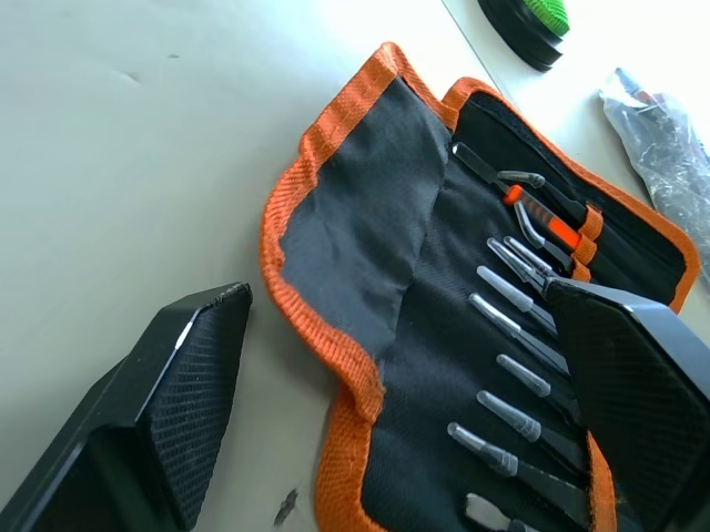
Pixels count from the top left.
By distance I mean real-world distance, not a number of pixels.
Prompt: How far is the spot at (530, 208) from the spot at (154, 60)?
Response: approx 5.9 in

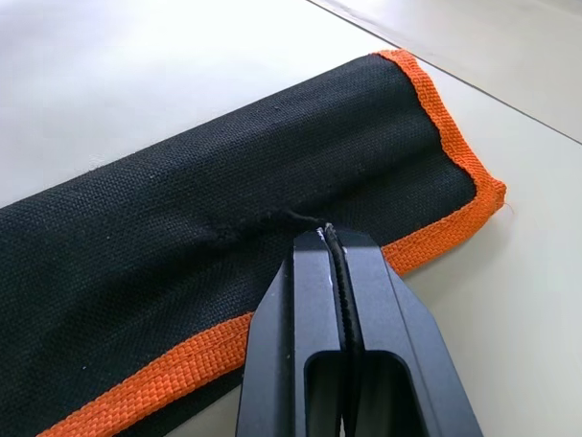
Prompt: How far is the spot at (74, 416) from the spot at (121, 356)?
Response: approx 0.5 in

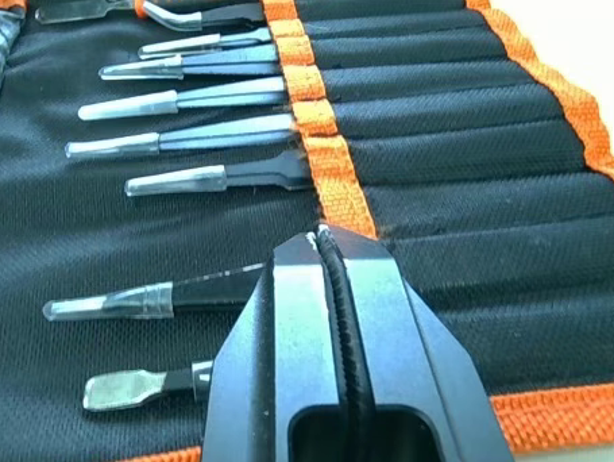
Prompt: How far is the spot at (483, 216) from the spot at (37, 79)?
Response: approx 5.1 in

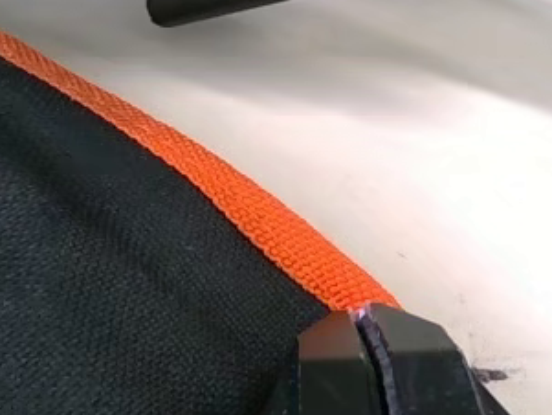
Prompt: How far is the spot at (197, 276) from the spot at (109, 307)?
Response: approx 0.5 in

